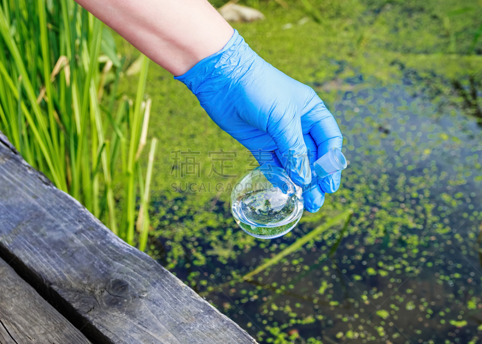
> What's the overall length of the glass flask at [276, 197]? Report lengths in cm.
11.8
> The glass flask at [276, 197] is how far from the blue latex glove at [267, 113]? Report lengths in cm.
7.8
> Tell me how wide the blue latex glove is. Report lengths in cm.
7.8
